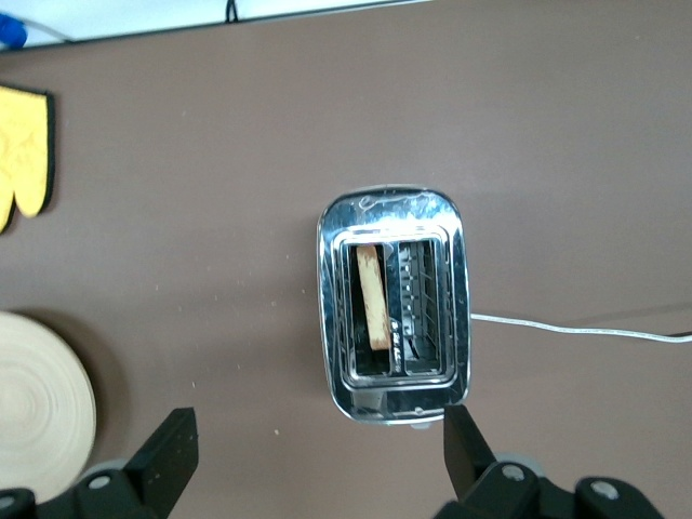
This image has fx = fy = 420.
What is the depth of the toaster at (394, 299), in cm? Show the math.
True span ≈ 24.5 cm
Edges: (387, 187), (402, 422)
Span in pixels = √((402 − 387)² + (422 − 187)²) = 235 px
Depth = focal length × true span ÷ span in pixels = 420 × 24.5 ÷ 235 = 43.8 cm
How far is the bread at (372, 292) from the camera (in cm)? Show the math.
True span ≈ 11.0 cm
Edges: (365, 246), (381, 349)
Span in pixels = √((381 − 365)² + (349 − 246)²) = 104 px
Depth = focal length × true span ÷ span in pixels = 420 × 11.0 ÷ 104 = 44.4 cm
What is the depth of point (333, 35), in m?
0.587
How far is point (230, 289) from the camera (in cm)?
61.5
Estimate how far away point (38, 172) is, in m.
0.600
